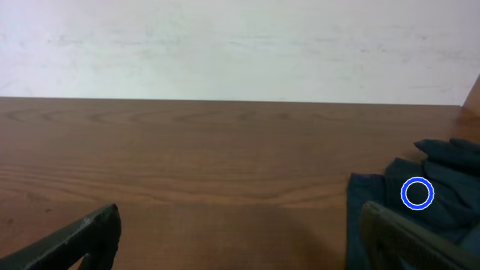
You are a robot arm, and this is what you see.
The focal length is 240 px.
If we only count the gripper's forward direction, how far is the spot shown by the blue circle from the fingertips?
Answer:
Around 6.6 inches
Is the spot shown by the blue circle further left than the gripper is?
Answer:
No
